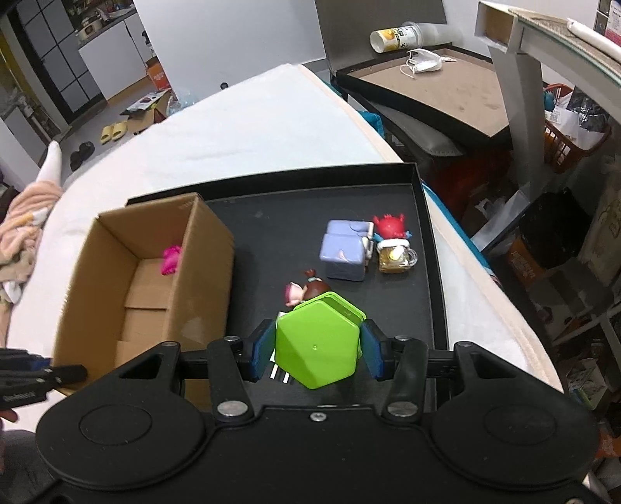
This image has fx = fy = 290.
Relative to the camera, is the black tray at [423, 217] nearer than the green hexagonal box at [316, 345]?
no

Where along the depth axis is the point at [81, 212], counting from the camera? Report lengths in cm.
46.3 cm

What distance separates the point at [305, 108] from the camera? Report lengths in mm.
466 mm

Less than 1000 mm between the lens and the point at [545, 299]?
yes

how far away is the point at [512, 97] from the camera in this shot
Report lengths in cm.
24.1 cm

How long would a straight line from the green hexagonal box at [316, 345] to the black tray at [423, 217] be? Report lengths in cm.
21.8 cm

